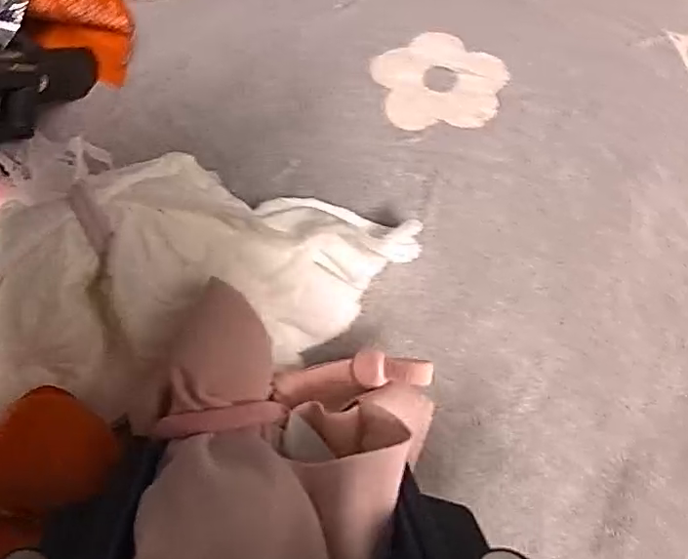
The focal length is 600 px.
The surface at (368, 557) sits 9.3 cm from the camera.
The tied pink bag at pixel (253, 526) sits 8.9 cm from the camera.
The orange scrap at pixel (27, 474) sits 10.3 cm from the camera.
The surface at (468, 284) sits 15.9 cm from the camera.
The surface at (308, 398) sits 12.7 cm from the camera.
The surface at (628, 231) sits 16.6 cm from the camera.
